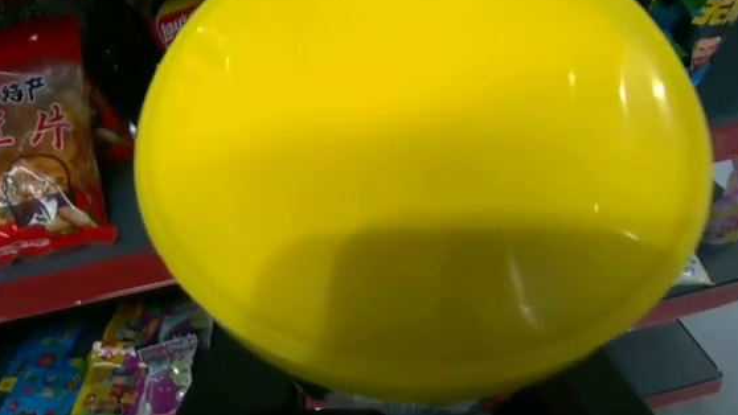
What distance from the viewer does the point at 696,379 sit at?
1063mm

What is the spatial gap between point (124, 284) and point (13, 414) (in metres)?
0.553

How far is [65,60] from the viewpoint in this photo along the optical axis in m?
0.474

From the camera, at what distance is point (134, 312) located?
2.771 ft

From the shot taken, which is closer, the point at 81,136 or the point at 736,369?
the point at 81,136

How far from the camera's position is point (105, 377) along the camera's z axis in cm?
73.6

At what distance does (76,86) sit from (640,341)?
1341 millimetres

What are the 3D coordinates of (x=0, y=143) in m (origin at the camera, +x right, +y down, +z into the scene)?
(-0.371, -0.065, 0.420)

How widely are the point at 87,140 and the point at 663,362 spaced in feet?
4.352

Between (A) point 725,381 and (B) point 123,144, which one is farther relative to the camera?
(A) point 725,381

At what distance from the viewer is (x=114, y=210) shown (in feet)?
1.495

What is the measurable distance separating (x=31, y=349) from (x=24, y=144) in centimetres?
59.2

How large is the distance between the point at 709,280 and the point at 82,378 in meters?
1.158

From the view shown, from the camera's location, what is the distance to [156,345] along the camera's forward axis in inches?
29.93

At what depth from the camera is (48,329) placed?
0.828 meters

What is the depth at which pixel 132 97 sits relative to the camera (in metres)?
0.567

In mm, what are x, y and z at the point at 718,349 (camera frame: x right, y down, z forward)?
(971, 396, 1198)

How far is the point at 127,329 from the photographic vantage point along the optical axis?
81.0cm

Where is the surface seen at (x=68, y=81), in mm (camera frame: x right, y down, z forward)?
(-333, -140, 467)

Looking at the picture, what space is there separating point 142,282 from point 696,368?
1.288 metres
